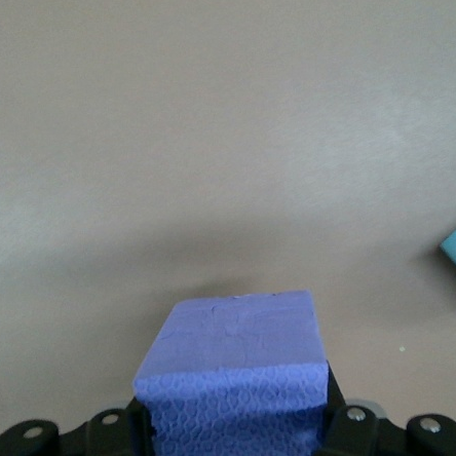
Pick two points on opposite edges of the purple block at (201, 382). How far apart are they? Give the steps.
Physical size ≈ 5.8 cm
Edges: (134, 382), (327, 382)
Apparent size = 327 - 134 = 193 px
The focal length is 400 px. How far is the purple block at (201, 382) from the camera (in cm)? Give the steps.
Distance from the camera = focal length × physical size / apparent size = 400 × 5.8 / 193 = 12.0 cm
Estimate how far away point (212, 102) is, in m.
0.298
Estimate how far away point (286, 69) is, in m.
0.295
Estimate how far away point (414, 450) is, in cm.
10.3
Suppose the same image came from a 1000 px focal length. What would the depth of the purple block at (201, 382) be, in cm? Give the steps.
Distance from the camera = focal length × physical size / apparent size = 1000 × 5.8 / 193 = 30.1 cm
